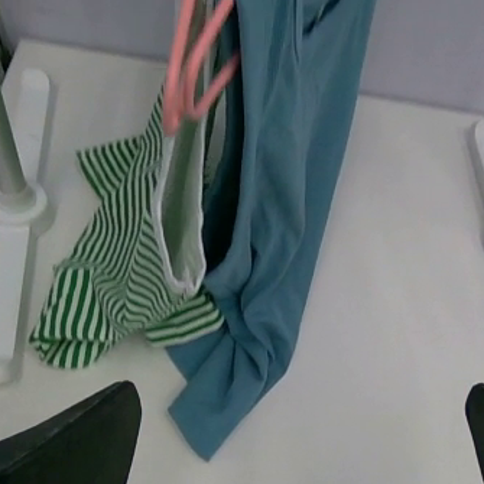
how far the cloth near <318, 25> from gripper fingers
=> 30.7 centimetres.
